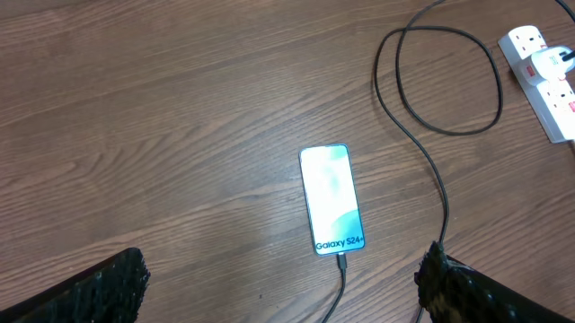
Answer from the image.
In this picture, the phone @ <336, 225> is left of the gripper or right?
Right.
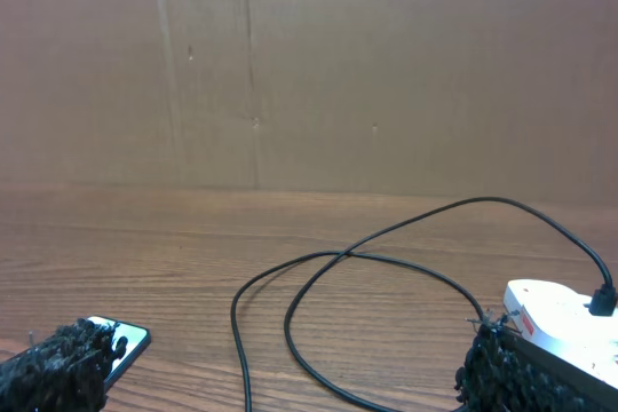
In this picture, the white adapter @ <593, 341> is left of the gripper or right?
Right.
